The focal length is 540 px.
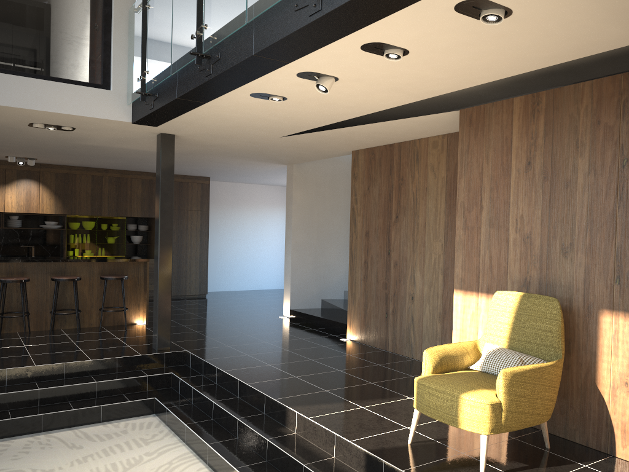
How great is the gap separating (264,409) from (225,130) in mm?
3233

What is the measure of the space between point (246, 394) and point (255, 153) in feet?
13.5

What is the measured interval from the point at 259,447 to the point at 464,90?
3968mm

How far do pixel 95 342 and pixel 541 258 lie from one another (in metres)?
5.61

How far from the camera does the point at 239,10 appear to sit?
3.64 meters

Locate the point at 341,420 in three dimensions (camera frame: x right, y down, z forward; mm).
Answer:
(223, 1437, 4436)

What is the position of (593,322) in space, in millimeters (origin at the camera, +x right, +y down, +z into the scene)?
(2034, 574, 3968)

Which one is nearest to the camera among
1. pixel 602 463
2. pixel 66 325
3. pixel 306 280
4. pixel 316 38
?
pixel 316 38

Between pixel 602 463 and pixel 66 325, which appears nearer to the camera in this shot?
pixel 602 463

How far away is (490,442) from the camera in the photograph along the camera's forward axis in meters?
4.04

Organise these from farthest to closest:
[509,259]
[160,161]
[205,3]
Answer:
[160,161], [509,259], [205,3]

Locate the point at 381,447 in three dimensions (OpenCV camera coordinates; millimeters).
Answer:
(477, 1456, 3898)

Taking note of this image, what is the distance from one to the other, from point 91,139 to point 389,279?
4.39 metres

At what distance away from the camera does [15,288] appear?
7651 millimetres

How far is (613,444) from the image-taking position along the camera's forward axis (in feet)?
12.6

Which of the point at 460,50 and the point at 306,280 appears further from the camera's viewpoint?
the point at 306,280

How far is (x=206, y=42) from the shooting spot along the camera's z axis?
411 cm

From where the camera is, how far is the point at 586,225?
402 cm

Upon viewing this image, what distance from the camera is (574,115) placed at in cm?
411

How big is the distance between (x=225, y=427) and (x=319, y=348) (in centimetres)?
220

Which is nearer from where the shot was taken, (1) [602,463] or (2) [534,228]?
(1) [602,463]

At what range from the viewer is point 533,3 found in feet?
8.92

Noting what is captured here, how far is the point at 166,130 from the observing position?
6.54 meters
